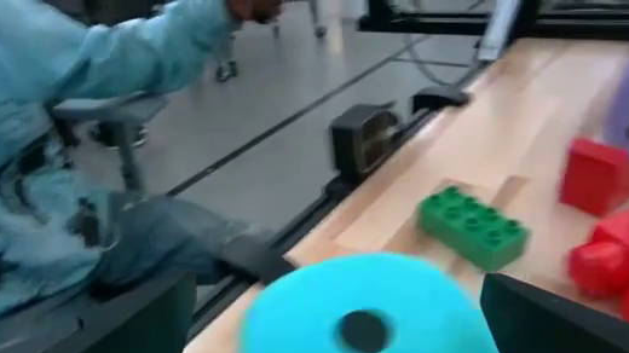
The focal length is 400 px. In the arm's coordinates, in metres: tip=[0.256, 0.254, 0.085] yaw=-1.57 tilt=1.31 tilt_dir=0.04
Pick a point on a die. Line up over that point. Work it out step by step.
Die: at (367, 341)
Going straight down, the gripper lands at: (349, 332)
Error right in the picture ≈ 0.005 m
Error up in the picture ≈ -0.004 m
Picture right, in the arm's axes = (cos(yaw), sin(yaw)) = (cos(-1.57), sin(-1.57)) = (0.001, -1.000)
Picture up, in the arm's axes = (-sin(yaw), cos(yaw)) = (1.000, 0.001)
Move = error right × picture right + error up × picture up = 0.005 × (0.001, -1.000) + (-0.004) × (1.000, 0.001) = (-0.004, -0.005) m
Target = tip + move = (0.256, 0.254) + (-0.004, -0.005) = (0.252, 0.249) m
Distance to move = √((-0.004)² + (-0.005)²) = 0.006 m
Lined up to begin with (within 0.02 m)? 0.006 < 0.02, so yes
